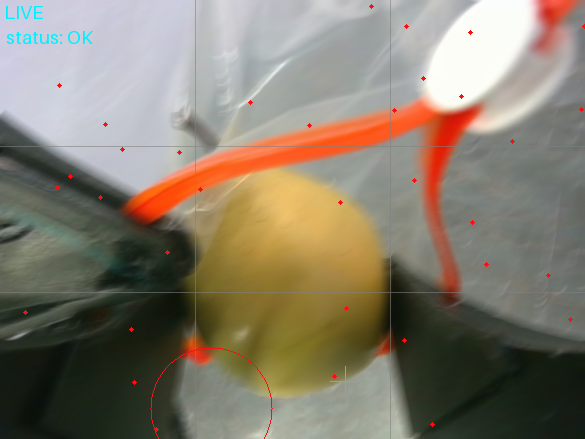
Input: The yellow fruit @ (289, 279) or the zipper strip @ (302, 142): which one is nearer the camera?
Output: The zipper strip is the nearer one.
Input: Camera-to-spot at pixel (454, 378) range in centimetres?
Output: I'd estimate 7.9 centimeters.
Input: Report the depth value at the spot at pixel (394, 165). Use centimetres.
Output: 31.8 centimeters, roughly.
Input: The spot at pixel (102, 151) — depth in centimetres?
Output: The spot at pixel (102, 151) sits about 62.4 centimeters away.
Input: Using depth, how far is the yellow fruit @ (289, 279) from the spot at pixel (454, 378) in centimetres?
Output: roughly 4.8 centimeters
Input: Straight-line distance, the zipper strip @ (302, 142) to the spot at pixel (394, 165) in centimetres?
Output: Around 26.6 centimeters, point to point.
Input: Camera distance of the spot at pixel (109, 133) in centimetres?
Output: Depth: 62.0 centimeters.
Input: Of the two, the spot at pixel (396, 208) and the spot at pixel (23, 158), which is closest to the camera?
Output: It's the spot at pixel (23, 158).
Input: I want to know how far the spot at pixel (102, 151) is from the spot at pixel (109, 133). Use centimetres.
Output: It comes to 3.3 centimeters.
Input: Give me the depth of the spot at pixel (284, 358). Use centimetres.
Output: Somewhere near 10.6 centimeters.
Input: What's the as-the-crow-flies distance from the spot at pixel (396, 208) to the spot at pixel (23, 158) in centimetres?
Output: ~26.9 centimeters
